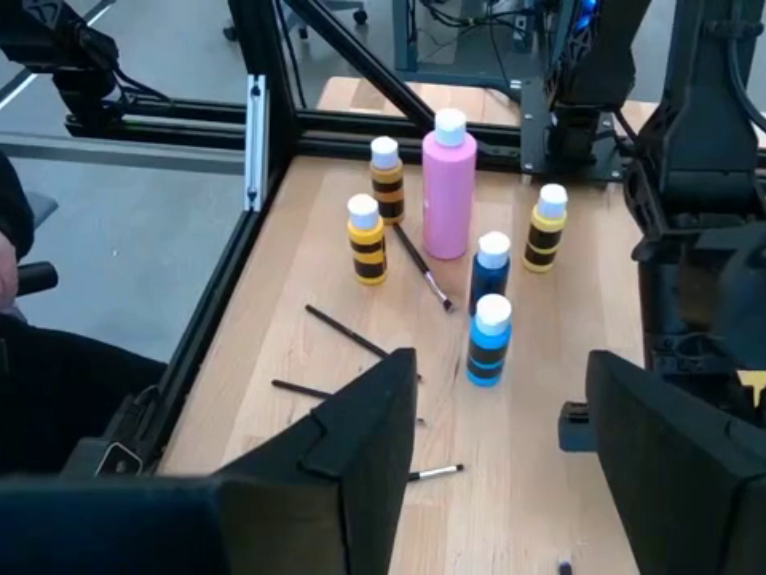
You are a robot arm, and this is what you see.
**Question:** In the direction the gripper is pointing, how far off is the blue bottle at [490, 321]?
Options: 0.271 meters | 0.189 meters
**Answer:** 0.271 meters

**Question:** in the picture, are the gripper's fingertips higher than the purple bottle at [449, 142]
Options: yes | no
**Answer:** no

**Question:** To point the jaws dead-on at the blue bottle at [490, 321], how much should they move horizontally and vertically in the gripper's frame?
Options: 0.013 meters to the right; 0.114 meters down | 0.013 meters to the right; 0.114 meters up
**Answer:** 0.013 meters to the right; 0.114 meters down

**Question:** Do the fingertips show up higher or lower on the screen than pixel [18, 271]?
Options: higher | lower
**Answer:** lower

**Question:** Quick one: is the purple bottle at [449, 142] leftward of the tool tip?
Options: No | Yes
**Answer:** Yes

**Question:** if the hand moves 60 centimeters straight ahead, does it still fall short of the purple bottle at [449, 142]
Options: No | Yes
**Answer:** No

